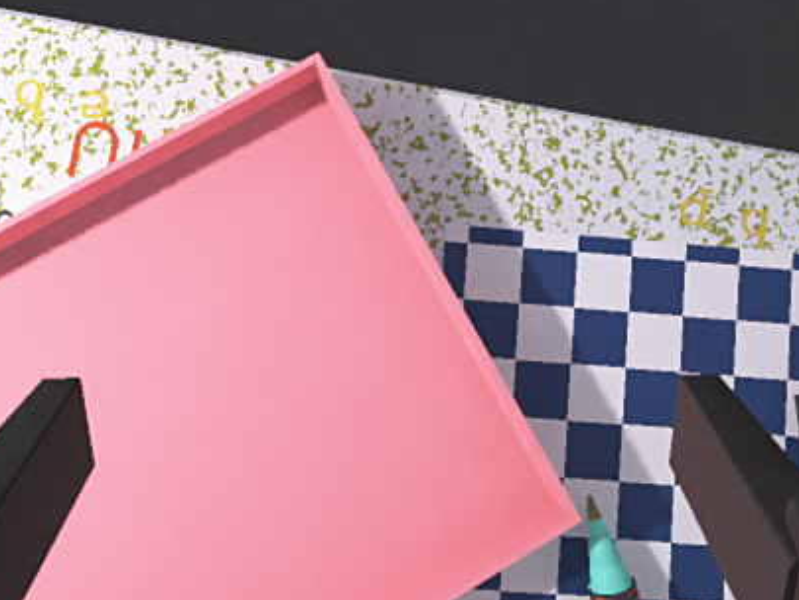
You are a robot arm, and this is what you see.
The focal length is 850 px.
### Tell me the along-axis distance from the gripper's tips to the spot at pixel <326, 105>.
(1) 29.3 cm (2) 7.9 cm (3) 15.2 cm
(3) 15.2 cm

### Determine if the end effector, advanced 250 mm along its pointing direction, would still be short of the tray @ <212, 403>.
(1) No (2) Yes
(1) No

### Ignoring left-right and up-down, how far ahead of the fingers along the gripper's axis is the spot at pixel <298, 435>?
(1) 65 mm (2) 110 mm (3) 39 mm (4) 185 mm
(2) 110 mm

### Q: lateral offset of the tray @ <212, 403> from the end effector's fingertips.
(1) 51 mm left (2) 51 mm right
(1) 51 mm left

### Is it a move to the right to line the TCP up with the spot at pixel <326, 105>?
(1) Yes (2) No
(2) No

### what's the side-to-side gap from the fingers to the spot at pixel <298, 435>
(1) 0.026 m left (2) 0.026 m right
(1) 0.026 m left

